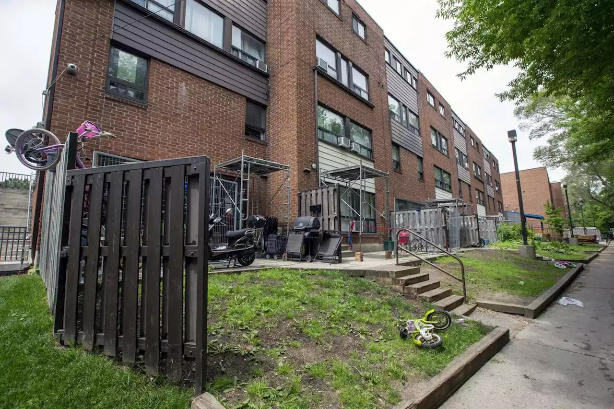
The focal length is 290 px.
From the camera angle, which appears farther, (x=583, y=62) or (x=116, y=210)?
(x=583, y=62)

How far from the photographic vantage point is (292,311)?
391 cm

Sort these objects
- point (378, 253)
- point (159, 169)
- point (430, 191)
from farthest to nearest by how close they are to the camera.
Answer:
point (430, 191) → point (378, 253) → point (159, 169)

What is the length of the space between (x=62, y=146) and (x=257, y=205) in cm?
563

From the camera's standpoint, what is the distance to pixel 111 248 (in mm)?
2607

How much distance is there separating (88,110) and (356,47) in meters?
12.2

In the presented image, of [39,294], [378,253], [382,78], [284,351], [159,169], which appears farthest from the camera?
[382,78]

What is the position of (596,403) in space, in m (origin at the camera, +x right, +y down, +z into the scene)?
(2.78, 1.91, 2.79)

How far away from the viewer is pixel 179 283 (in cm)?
235

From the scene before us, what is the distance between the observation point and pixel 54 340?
273 cm

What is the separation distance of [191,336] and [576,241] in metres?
31.8

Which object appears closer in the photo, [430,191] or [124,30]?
[124,30]

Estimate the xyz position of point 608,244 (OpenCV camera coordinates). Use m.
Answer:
(28.54, 3.77, 27.50)

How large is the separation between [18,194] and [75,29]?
32.6 ft

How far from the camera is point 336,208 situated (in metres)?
8.42

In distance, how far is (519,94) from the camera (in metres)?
8.20

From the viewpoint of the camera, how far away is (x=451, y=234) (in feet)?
44.6

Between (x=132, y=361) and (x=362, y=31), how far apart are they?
1741cm

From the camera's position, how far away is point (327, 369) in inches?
112

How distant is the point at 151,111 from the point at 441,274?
9008 millimetres

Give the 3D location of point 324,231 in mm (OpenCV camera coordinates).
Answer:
(485, 744, 8039)

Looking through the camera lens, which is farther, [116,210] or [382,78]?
[382,78]

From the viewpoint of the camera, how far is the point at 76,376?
2.24m
